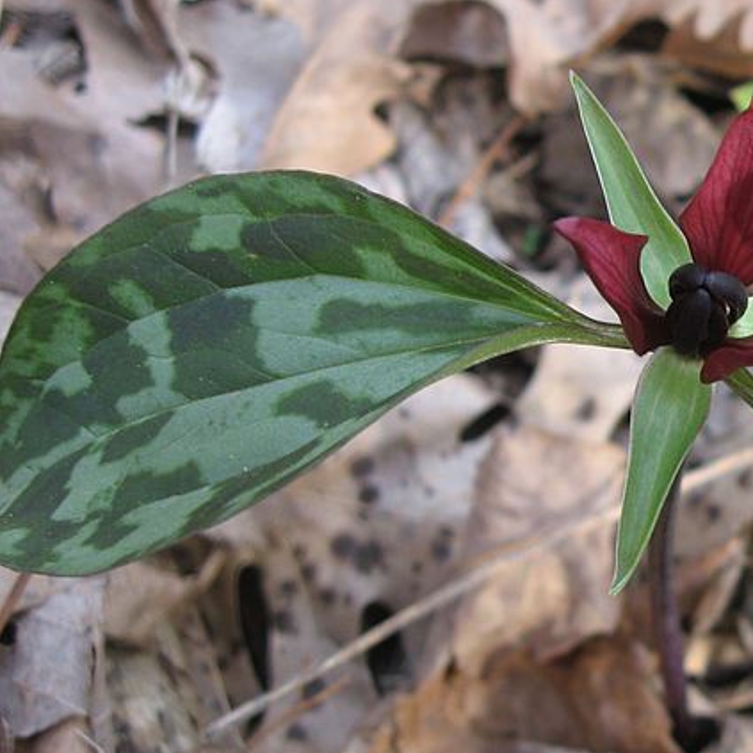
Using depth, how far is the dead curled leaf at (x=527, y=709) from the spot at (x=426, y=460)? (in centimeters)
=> 5.3 cm.
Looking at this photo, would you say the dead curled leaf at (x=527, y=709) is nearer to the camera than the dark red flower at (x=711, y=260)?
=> No.
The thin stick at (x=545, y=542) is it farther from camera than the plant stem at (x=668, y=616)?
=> Yes.
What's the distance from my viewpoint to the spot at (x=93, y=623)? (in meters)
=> 0.285 m.
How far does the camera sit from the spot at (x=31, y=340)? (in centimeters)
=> 23.2 cm.
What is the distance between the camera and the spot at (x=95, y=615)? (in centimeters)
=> 28.6 cm.
